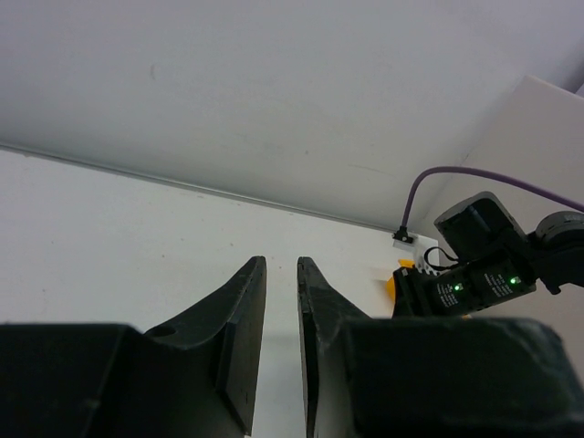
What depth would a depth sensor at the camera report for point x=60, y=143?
692 mm.

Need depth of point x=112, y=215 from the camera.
609 mm.

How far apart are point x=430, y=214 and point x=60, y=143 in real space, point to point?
974 mm.

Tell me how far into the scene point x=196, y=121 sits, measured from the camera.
741 mm.

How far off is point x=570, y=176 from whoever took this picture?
762 mm.

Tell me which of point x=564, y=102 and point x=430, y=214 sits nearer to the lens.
Point x=564, y=102.

